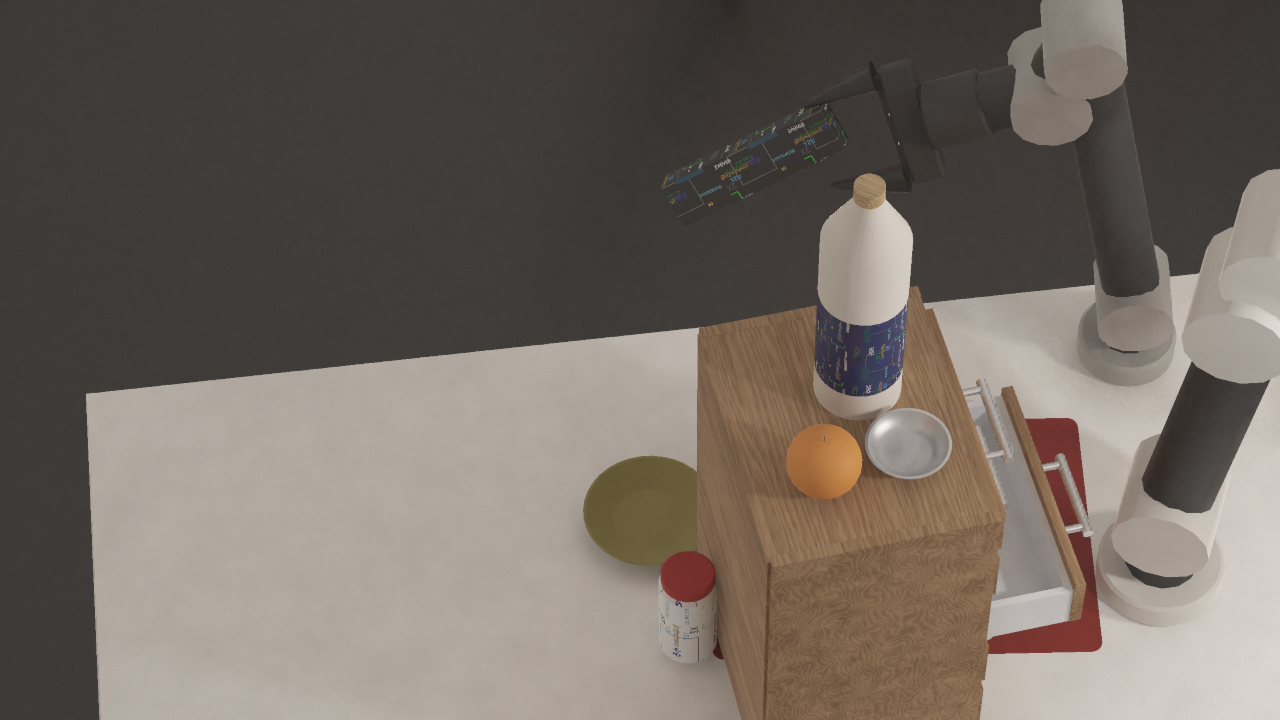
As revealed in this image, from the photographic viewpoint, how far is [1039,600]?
142.37 inches

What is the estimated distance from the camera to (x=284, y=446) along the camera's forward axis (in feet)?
13.202

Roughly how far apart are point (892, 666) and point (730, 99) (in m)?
1.874

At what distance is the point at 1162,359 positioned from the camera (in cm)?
404.2

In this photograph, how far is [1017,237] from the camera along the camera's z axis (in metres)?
5.177

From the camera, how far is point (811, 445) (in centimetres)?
341.4

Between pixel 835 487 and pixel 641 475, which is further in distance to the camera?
pixel 641 475

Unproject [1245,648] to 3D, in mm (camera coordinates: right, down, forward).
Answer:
(657, 313, 3848)

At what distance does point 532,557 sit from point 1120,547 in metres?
0.648

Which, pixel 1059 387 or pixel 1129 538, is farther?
pixel 1059 387

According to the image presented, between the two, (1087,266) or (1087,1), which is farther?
(1087,266)

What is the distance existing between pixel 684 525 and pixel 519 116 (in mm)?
1502

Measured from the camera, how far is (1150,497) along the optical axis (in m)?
3.747

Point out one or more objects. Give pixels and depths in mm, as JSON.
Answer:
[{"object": "bottle", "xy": [862, 304], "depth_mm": 3363}, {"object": "jar", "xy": [688, 607], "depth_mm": 3749}]

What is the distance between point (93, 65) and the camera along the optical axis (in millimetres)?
5398

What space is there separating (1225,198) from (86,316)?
167.1 centimetres

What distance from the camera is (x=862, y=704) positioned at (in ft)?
11.997

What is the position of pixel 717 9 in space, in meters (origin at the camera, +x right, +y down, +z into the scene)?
(0.119, -0.539, 5.452)
